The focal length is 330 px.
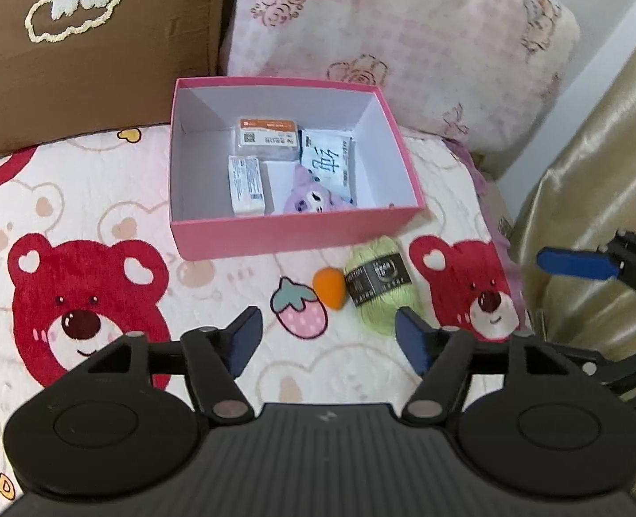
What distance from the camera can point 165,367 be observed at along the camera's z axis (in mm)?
91

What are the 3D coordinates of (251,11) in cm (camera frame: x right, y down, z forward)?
(-8.3, -30.0, 31.9)

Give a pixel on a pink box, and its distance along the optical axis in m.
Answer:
(291, 233), 0.374 m

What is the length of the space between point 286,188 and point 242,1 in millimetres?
265

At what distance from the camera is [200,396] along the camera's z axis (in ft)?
0.223

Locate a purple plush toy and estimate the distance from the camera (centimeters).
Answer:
(311, 200), 42.8 centimeters

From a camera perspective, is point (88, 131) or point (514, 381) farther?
point (88, 131)

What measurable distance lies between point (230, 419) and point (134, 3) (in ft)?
1.354

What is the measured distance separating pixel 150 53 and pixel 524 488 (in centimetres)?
46.4

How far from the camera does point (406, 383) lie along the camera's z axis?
0.418 metres

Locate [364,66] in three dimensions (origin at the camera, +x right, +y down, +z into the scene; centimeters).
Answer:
(6.8, -28.1, 42.8)

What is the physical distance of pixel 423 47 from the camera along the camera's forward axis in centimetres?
40.4

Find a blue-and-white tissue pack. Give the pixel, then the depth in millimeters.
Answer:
[329,164], 471 millimeters

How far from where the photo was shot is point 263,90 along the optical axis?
1.303 ft

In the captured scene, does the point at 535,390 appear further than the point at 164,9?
No

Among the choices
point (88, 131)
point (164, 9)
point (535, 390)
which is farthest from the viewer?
point (88, 131)

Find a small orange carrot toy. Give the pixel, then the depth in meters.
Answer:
(330, 288), 0.415 meters

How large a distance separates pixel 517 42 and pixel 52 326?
0.784 meters

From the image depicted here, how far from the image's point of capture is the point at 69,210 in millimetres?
363

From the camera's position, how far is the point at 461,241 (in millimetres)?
526

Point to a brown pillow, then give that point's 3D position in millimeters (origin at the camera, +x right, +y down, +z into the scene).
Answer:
(87,51), at (-277, -243, 267)

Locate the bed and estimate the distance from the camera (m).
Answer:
[101, 202], 0.382 m

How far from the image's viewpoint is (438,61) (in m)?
0.421
